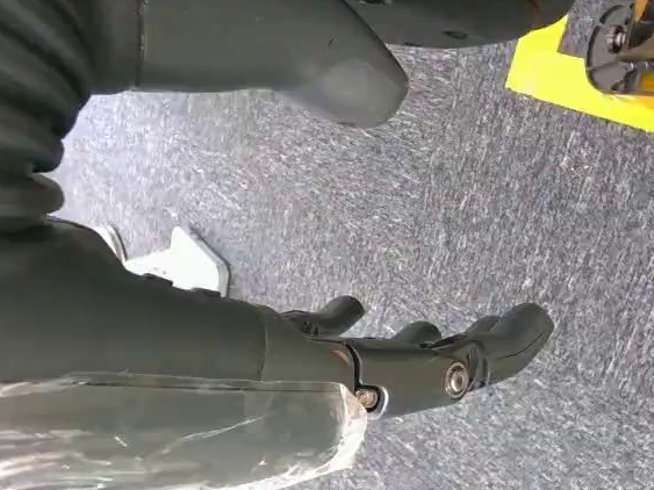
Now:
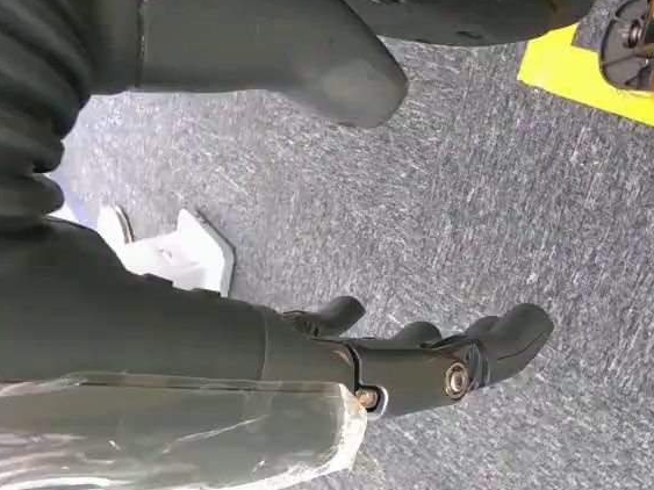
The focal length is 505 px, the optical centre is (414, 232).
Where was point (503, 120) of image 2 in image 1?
[493, 127]
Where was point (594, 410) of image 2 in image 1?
[593, 414]
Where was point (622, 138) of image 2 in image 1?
[610, 142]
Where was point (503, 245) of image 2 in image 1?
[497, 252]
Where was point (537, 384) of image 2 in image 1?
[535, 390]
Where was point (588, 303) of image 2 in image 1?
[584, 306]
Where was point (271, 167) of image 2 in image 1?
[263, 182]
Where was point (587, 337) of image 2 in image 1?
[583, 340]
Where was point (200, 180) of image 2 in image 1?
[193, 197]
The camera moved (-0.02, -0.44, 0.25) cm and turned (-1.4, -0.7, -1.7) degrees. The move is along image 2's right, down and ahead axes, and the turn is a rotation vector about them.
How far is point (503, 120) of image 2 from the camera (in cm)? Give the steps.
Same point in image 1: (493, 127)
Lens distortion: small
Corrected for the turn = (493, 127) rotated by (1.4, 0.7, 1.7) degrees = (503, 116)
Disparity in y = 116 - 120 = -4 px, too small to triangulate
Depth by eye ≈ 65.2 cm
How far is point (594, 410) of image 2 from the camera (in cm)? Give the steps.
Same point in image 1: (593, 414)
Lens distortion: small
Corrected for the turn = (593, 414) rotated by (1.4, 0.7, 1.7) degrees = (593, 406)
Disparity in y = 406 - 410 = -4 px, too small to triangulate
Depth by eye ≈ 61.2 cm
